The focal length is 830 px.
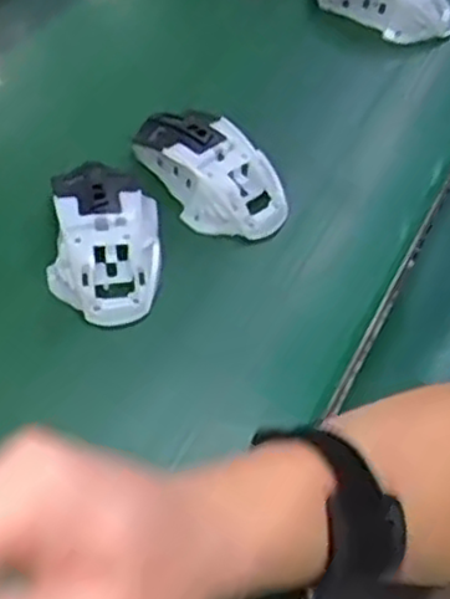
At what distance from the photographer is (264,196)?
52.5cm

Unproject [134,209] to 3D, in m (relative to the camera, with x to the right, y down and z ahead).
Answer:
(-0.053, -0.053, 0.485)

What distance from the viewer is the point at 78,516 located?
0.883 ft

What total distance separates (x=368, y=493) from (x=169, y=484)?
0.286 ft

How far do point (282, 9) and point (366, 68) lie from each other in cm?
8.6

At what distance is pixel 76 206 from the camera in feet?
1.571

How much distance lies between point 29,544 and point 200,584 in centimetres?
6.2

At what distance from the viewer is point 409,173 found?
0.760 metres

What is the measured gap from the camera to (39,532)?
262 millimetres

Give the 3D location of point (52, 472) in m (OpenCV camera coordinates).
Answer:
(-0.057, 0.057, 0.273)

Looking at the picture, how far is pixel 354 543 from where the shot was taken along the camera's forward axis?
1.122 feet

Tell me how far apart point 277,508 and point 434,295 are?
0.234 metres

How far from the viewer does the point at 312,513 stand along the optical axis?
32.5 centimetres

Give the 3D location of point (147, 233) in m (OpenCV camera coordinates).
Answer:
(-0.046, -0.039, 0.483)

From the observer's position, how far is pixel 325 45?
686 millimetres

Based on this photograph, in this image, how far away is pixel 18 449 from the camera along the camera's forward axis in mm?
276

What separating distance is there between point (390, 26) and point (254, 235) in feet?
0.777
